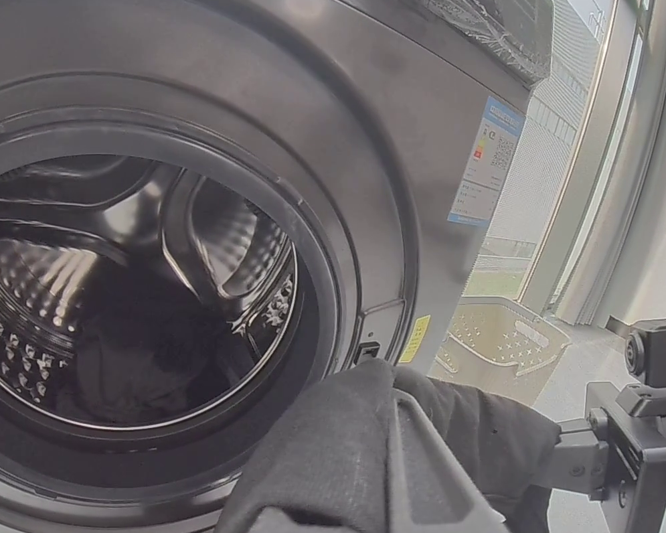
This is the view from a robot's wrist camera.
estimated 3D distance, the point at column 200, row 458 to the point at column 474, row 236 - 33.6 centimeters.
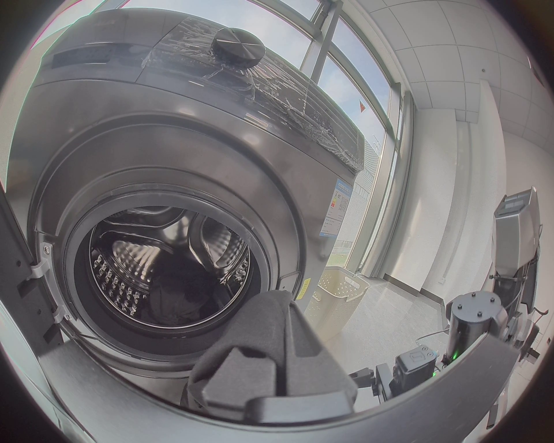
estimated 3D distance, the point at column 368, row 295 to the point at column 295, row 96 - 177.7 centimeters.
